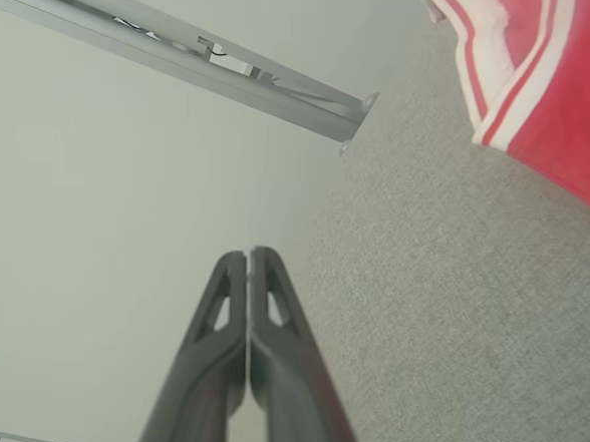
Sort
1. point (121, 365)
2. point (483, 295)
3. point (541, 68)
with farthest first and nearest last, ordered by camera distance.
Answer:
point (121, 365), point (483, 295), point (541, 68)

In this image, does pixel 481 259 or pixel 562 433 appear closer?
pixel 562 433

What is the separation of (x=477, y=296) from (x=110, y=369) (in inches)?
33.48

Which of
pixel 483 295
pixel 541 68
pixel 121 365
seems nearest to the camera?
pixel 541 68

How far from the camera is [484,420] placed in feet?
0.653

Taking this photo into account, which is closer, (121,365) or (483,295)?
(483,295)

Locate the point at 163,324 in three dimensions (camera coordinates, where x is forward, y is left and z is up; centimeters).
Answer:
(87.6, 23.7, -18.4)

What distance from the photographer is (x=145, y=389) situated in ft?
3.143

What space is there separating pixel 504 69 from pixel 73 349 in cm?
87.8

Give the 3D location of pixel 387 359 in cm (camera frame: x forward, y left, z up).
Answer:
(26.4, -4.6, -7.0)

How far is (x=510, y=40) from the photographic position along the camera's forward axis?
0.180m

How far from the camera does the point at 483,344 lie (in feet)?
0.685

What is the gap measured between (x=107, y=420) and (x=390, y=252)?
920 mm

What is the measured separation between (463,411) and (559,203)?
89 mm

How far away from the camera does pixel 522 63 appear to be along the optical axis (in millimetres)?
173

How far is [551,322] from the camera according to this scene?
184 millimetres

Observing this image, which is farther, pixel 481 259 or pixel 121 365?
pixel 121 365

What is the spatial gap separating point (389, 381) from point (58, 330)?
2.423ft

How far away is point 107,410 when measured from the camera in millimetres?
982

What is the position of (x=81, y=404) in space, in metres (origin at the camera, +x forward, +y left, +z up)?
(0.954, 0.419, -0.361)

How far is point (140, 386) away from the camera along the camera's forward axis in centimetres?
95.9

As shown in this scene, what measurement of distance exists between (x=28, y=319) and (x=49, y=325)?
36mm

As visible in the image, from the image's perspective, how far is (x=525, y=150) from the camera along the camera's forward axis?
165 millimetres
